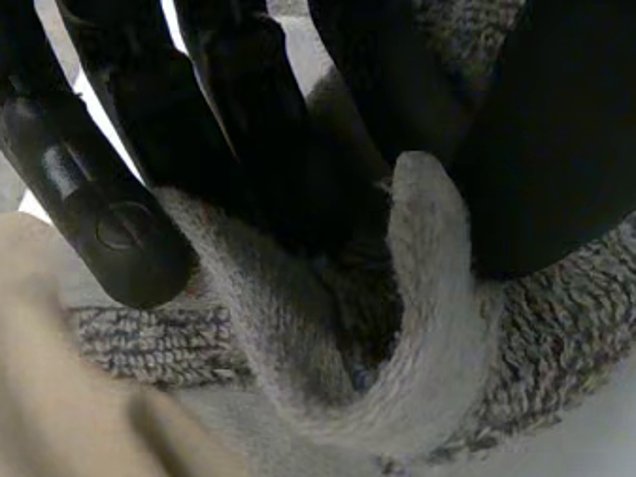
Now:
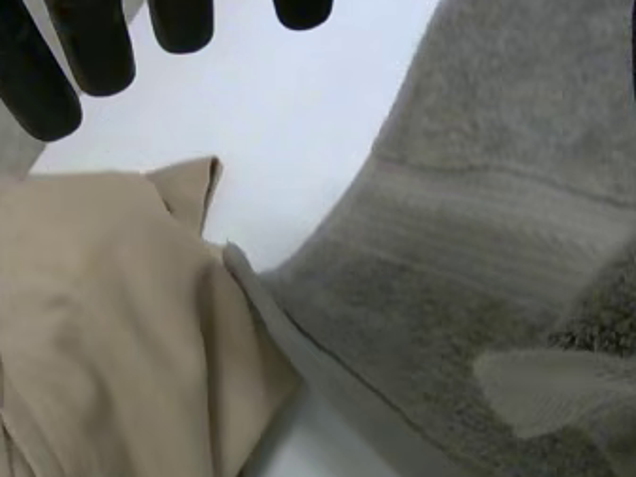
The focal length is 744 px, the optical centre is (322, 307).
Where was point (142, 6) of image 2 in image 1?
hidden
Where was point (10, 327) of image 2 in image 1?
out of view
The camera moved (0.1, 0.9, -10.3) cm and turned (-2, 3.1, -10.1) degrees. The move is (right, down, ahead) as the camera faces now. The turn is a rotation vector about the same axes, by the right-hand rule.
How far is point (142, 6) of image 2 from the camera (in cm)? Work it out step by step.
Same point in image 1: hidden, so can't triangulate
Estimated depth ≈ 59.3 cm
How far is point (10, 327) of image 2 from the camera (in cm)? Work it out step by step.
Same point in image 1: out of view, so can't triangulate
Estimated depth ≈ 20.7 cm
